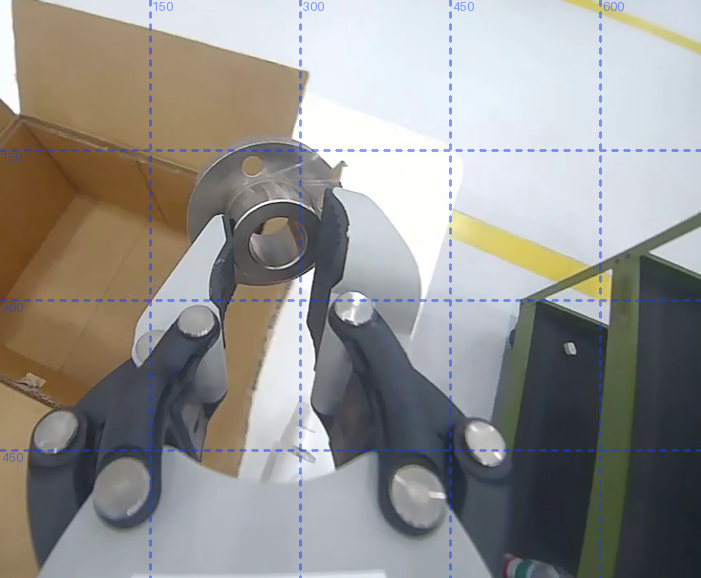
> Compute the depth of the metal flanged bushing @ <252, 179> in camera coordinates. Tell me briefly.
Roughly 0.12 meters.
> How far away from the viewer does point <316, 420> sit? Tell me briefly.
Roughly 0.43 meters.
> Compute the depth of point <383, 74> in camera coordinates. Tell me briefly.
The camera is 1.32 meters from point <383, 74>.
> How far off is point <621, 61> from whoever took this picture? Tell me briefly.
Estimated at 1.53 meters.
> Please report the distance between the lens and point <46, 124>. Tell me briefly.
About 0.33 meters.
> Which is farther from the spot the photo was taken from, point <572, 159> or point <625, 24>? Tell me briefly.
My answer is point <625, 24>.
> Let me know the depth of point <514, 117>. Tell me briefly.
Looks like 1.35 meters.
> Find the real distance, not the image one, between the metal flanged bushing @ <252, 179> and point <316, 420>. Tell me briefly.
I get 0.35 meters.
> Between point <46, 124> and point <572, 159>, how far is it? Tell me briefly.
~1.48 meters
